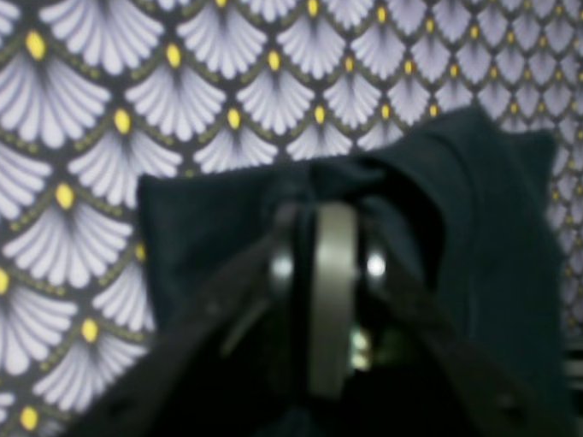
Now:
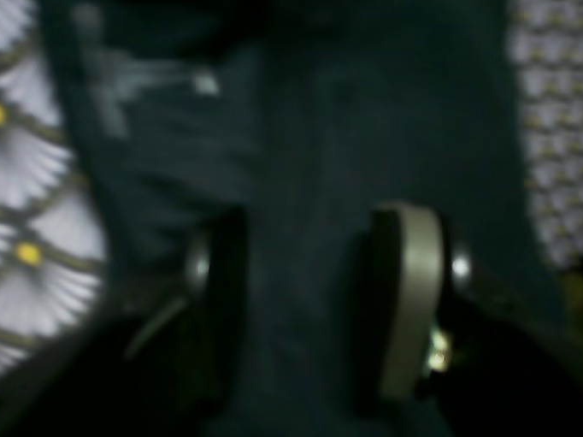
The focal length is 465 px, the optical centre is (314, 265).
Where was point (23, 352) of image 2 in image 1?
out of view
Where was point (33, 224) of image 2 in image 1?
hidden
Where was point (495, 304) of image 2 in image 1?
on the gripper
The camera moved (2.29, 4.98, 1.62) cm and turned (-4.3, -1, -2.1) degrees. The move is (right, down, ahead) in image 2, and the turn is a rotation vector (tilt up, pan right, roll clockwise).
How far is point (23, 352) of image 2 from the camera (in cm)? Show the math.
Match in image 1: out of view, so can't triangulate
Depth by eye: about 14.1 cm
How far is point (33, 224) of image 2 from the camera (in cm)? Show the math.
Match in image 1: hidden, so can't triangulate
Depth by eye: about 13.8 cm
